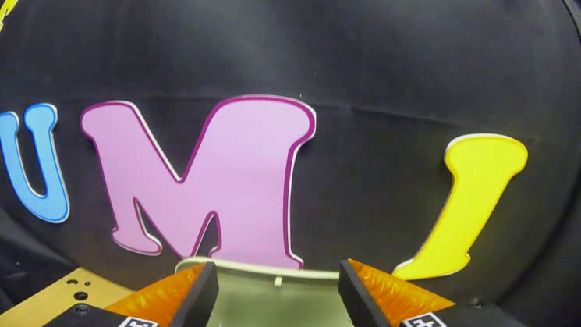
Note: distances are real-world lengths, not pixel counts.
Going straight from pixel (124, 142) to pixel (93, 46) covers 17.4cm.
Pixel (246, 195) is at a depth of 29.8cm.
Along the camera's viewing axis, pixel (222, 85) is 25.5cm out.
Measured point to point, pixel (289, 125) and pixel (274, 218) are 13.4cm apart.
